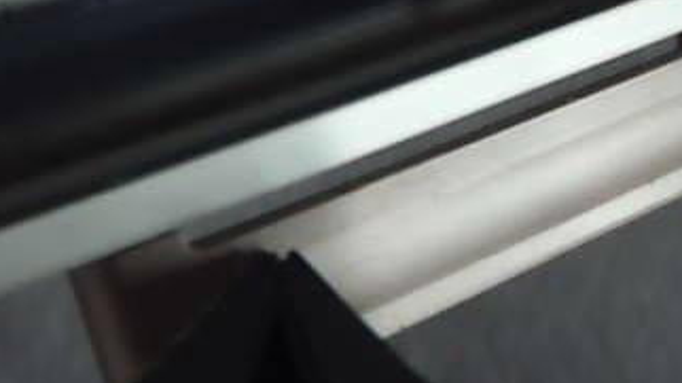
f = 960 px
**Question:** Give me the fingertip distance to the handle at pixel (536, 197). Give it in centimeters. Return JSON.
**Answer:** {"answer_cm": 6.3}

